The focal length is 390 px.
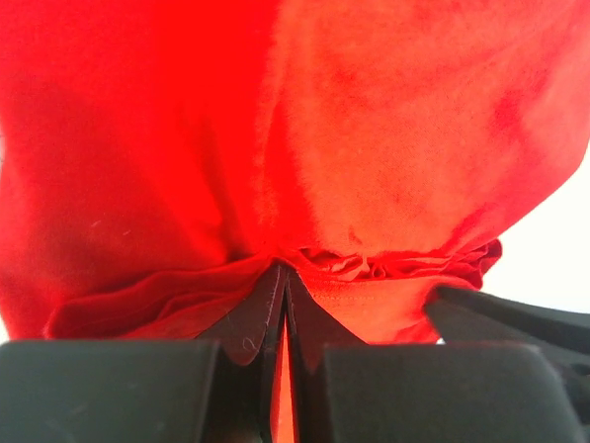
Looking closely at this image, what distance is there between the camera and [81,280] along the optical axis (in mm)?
106

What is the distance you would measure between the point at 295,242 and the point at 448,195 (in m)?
0.08

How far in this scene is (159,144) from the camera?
10.0 cm

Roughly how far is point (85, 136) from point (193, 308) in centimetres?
6.3

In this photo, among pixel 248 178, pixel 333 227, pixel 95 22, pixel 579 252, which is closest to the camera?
pixel 95 22

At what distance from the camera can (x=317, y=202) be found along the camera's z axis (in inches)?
5.45

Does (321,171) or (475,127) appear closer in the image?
(321,171)

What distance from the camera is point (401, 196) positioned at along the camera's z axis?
0.531 ft

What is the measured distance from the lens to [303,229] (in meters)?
0.14

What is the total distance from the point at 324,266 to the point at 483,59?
0.10 metres

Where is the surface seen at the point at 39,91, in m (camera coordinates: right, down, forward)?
(-0.054, -0.028, 0.081)

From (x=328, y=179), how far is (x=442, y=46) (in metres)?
0.06

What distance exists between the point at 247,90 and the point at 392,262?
0.12 m

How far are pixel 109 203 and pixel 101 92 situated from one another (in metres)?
0.03

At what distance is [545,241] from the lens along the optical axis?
0.34 metres

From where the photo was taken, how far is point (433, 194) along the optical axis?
0.567 feet

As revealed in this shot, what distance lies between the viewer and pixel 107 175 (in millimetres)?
95

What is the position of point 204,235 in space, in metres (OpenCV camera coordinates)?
(-0.028, 0.004, 0.120)

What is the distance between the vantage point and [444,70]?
0.447ft

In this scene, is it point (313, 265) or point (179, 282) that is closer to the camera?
point (179, 282)

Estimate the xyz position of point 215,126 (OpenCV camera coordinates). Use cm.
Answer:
(-2.2, -2.6, 10.7)

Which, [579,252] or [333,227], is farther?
[579,252]

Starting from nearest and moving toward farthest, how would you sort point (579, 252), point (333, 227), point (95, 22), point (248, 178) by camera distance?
point (95, 22), point (248, 178), point (333, 227), point (579, 252)
